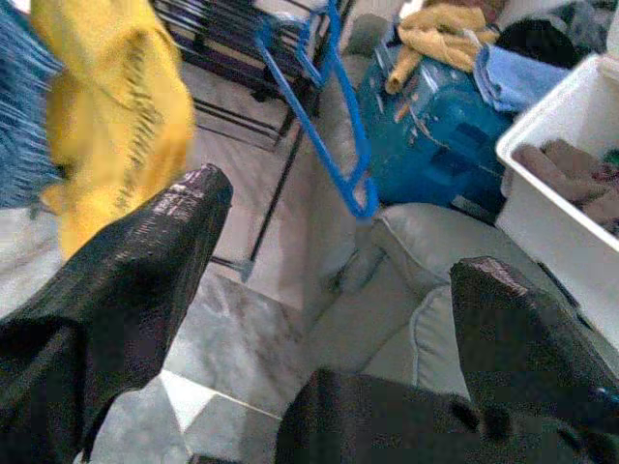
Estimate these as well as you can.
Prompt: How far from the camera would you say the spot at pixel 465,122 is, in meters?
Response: 0.653 meters

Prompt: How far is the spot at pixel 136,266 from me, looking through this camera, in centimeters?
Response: 6.0 centimeters

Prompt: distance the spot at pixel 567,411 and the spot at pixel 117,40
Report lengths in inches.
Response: 14.0 inches

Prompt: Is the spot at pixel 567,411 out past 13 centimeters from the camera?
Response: no

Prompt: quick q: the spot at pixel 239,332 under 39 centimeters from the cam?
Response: no

